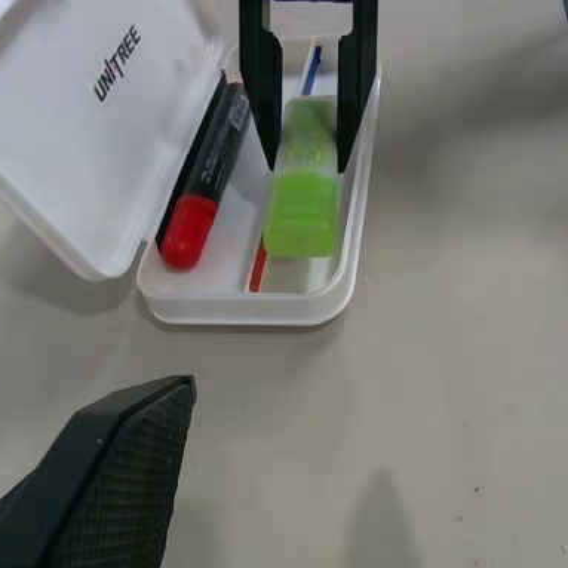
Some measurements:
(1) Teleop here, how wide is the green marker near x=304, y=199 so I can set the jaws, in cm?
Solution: 2.3 cm, roughly.
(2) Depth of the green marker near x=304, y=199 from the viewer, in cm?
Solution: 20.5 cm from the camera.
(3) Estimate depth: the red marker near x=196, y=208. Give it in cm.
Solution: About 22.8 cm from the camera.
